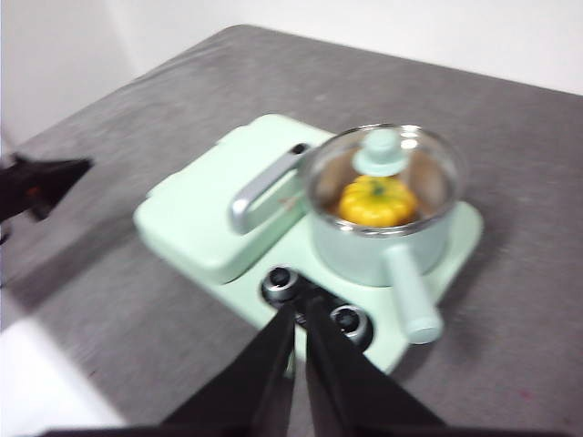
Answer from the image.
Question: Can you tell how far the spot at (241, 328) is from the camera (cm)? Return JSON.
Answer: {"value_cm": 47.4}

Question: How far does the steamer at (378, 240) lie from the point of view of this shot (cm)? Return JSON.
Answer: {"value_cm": 37.1}

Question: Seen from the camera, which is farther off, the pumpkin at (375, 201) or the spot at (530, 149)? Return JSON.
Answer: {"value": "spot at (530, 149)"}

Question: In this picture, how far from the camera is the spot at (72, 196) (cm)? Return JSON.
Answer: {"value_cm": 67.6}

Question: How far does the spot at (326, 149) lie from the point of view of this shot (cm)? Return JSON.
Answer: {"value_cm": 44.4}

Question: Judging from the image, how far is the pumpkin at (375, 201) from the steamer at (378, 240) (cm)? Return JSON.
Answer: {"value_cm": 7.7}

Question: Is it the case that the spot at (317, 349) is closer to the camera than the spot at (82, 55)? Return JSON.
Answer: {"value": true}

